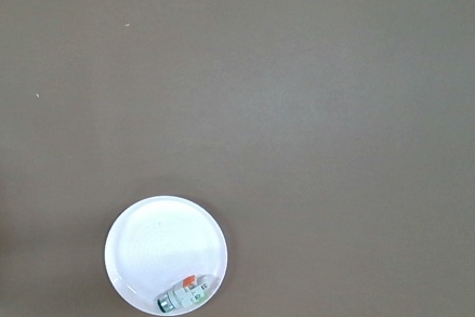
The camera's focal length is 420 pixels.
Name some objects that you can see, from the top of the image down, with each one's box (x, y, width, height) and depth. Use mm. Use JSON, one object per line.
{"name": "white plate", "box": [105, 196, 122, 120], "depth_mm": 636}
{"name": "small white bottle", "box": [157, 275, 58, 38], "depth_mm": 619}

